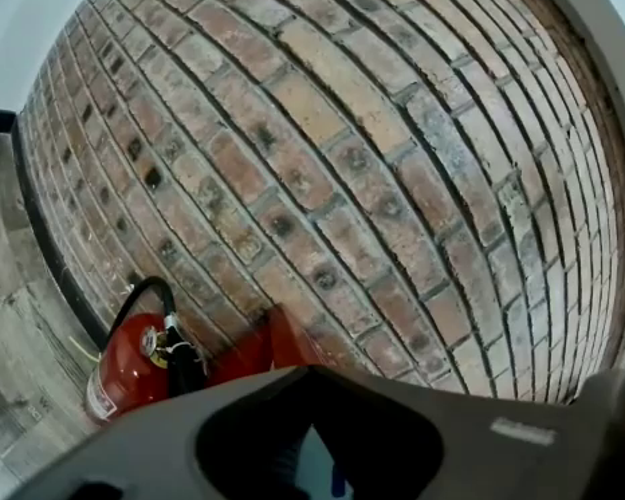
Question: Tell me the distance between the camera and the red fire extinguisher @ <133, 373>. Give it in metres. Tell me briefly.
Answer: Somewhere near 0.168 metres.

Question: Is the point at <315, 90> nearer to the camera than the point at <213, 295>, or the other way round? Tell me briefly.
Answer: Looks like the point at <315, 90>.

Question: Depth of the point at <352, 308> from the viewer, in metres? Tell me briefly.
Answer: Looks like 0.282 metres.

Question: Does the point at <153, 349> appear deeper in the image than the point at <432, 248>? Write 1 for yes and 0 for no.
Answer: 0

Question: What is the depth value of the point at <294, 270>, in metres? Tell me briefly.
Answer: 0.275 metres or so.

